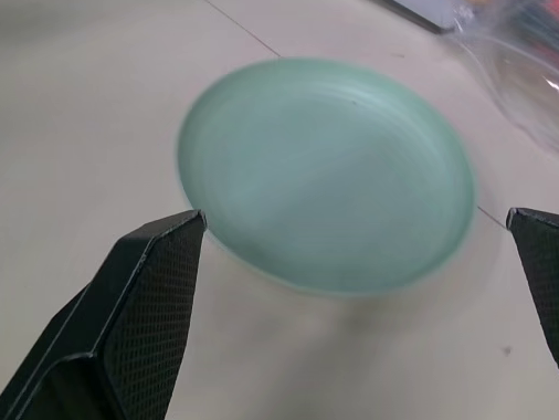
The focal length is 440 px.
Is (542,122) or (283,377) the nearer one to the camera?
(283,377)

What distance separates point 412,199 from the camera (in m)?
0.30

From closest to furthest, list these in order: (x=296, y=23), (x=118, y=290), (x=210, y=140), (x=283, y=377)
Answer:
(x=118, y=290) → (x=283, y=377) → (x=210, y=140) → (x=296, y=23)

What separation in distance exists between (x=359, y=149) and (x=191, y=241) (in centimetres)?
24.5

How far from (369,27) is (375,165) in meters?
0.19

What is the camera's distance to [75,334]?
0.06 meters

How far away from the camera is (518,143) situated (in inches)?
14.24

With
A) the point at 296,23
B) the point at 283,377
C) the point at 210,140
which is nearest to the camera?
the point at 283,377

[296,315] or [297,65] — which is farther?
[297,65]

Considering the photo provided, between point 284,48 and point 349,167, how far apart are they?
0.15 metres

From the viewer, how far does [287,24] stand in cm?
40.9

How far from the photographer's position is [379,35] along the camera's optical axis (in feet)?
1.39

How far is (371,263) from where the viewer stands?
10.10 inches

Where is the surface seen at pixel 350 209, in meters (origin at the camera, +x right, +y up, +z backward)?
(0.047, 0.000, -0.284)

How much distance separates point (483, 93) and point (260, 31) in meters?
0.21

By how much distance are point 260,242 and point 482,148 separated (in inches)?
8.45

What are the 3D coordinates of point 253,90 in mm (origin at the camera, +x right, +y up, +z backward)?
(-19, 90, -325)

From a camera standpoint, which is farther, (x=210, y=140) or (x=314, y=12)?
(x=314, y=12)

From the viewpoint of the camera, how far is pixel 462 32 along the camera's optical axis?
1.326 feet

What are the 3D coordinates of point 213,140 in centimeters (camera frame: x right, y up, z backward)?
(-4.4, 4.7, -29.7)

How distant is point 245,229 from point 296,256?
3.4 centimetres

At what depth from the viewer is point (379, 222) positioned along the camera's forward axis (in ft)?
0.92

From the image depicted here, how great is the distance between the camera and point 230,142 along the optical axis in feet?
0.98
